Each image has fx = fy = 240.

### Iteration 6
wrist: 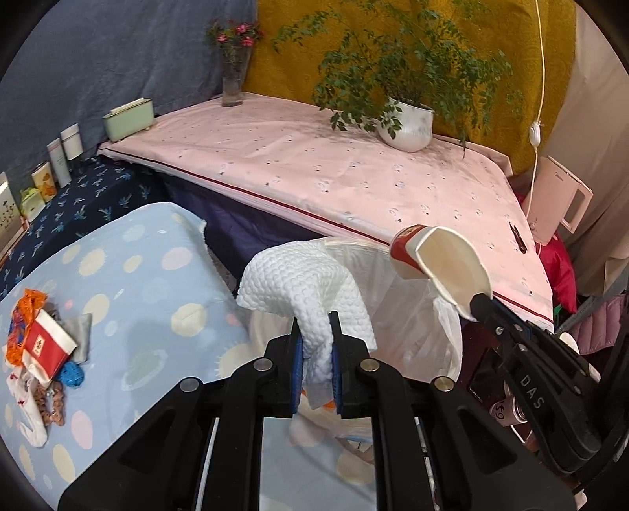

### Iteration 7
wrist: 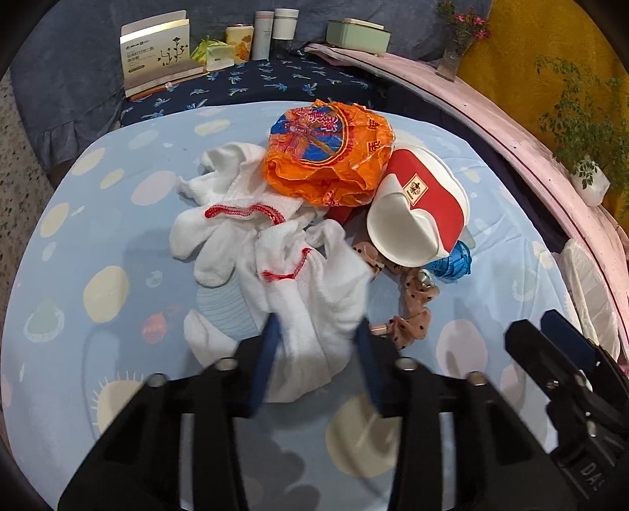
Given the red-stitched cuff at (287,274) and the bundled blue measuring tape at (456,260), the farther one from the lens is the bundled blue measuring tape.
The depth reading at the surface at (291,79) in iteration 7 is 0.473 metres.
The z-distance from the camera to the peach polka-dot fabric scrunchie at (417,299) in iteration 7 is 0.140 metres.
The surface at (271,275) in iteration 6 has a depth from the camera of 0.110 metres.
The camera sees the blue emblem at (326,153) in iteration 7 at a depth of 0.162 metres.
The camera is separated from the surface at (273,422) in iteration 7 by 0.102 metres.
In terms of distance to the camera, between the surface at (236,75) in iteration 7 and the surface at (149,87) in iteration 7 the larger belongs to the surface at (236,75) in iteration 7.
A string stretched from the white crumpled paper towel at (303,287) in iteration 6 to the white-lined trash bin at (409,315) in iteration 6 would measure 0.290 metres.
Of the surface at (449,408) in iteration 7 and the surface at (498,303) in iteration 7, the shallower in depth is the surface at (449,408) in iteration 7.
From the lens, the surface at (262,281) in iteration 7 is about 0.120 metres away.
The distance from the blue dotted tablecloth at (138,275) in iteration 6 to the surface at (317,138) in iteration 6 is 0.521 metres.
